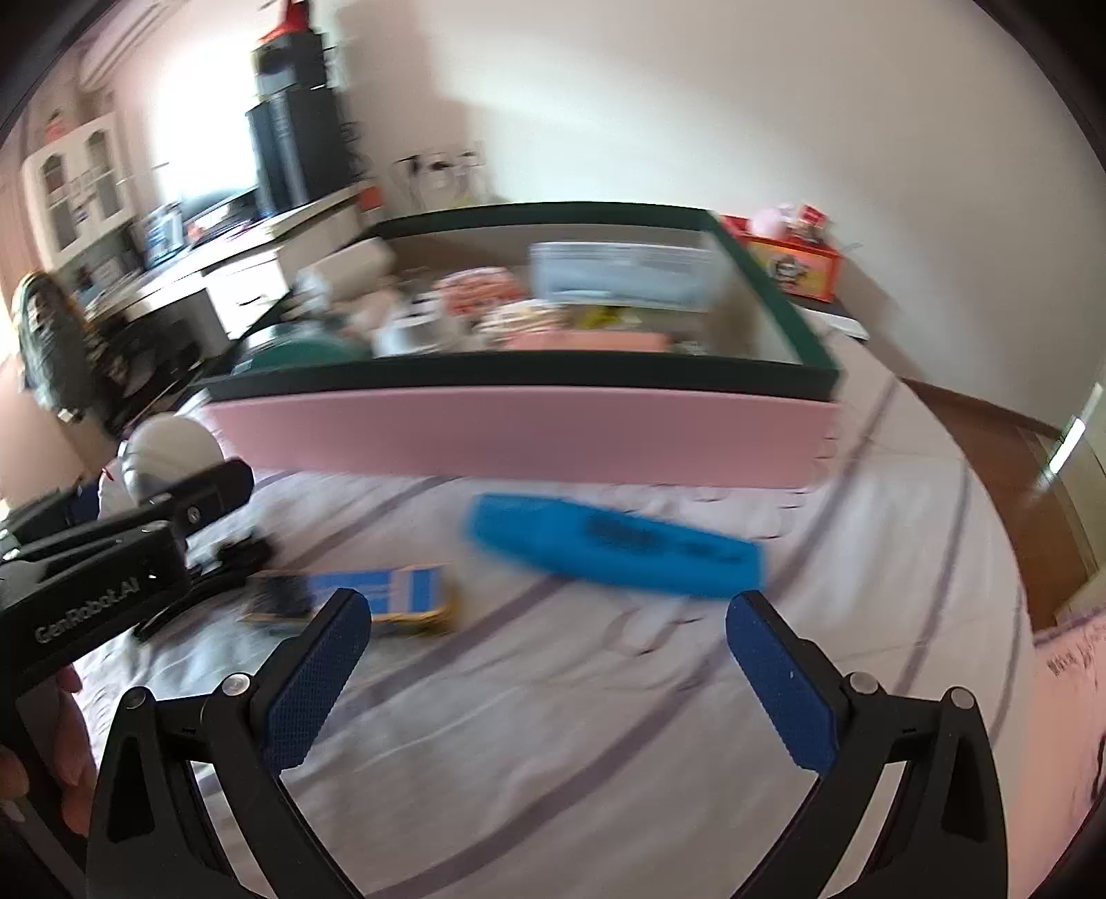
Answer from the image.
How wide does the blue marker measure? In millimeters, please. 24
Camera distance of the blue marker? In millimeters, please. 135
